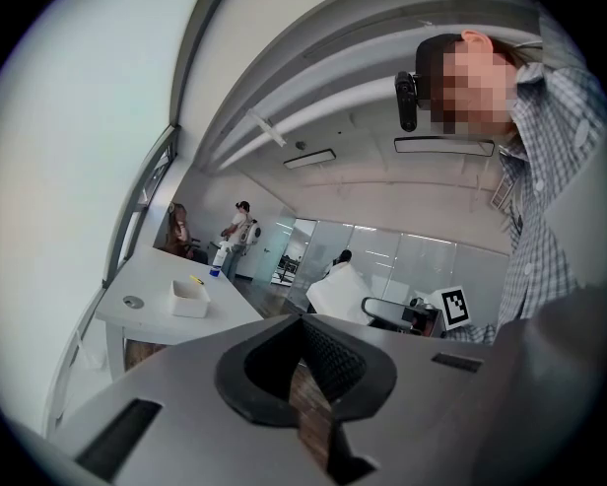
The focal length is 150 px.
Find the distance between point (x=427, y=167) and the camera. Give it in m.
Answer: I'd say 2.125 m.
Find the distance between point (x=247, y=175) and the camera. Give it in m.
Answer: I'd say 3.342 m.
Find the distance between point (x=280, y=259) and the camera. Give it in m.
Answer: I'd say 4.469 m.
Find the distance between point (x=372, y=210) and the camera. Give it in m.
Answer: I'd say 3.195 m.
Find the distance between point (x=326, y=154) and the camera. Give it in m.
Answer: I'd say 2.182 m.
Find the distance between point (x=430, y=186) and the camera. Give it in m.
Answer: I'd say 2.488 m.
